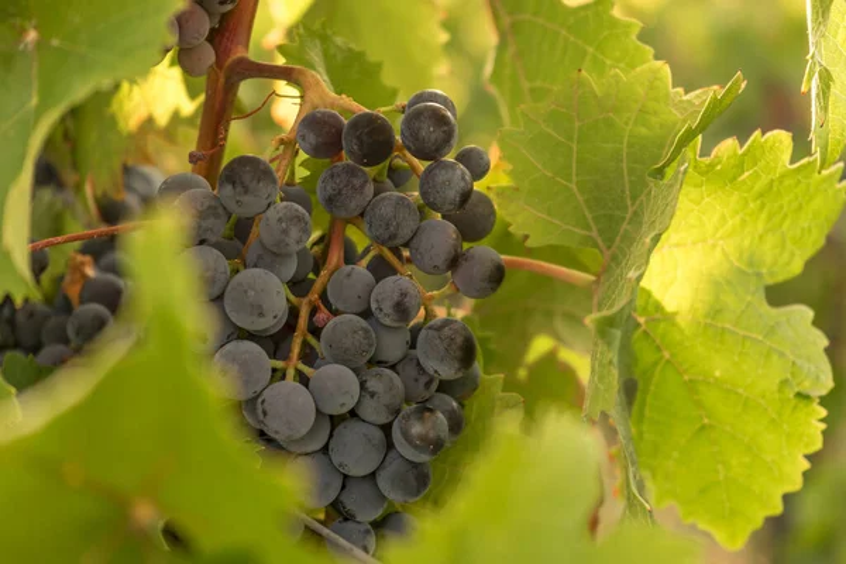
I'm curious how wide the single round grape at (255,299) is. (Unit: mm) Return JSON.

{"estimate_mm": 14}

What distance is the grape leaf at (733,337) from the camera at? (Unit: mm) Return JSON.

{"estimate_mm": 316}

